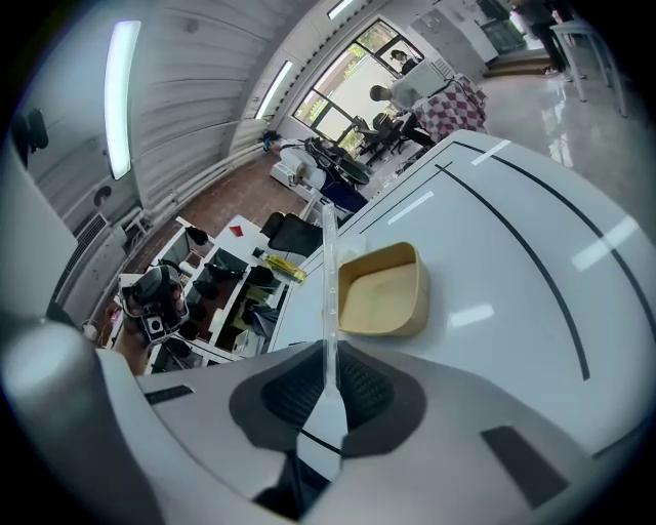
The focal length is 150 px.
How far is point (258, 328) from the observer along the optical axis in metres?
1.165

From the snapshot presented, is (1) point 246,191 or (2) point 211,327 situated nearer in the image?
(2) point 211,327

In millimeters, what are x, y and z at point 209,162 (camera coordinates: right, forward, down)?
(-2493, 2392, -2145)

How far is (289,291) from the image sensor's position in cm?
68.2

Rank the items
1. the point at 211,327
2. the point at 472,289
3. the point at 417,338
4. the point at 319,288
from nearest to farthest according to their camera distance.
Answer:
the point at 472,289, the point at 417,338, the point at 319,288, the point at 211,327

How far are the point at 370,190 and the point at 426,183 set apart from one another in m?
2.947

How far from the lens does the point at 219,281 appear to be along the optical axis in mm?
1415

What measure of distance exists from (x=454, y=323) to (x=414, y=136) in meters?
2.609

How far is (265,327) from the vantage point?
45.55 inches

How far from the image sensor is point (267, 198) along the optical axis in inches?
124.06

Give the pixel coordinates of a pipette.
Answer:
(329, 297)

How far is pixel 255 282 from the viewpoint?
1.845m

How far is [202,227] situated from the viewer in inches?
81.90

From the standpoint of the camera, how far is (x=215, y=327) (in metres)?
1.252

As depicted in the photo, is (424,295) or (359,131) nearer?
(424,295)

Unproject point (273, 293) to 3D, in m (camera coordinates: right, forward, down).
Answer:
(-0.714, 1.891, 0.362)

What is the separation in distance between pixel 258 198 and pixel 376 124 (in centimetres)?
304.3

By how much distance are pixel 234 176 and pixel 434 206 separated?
3.920 m
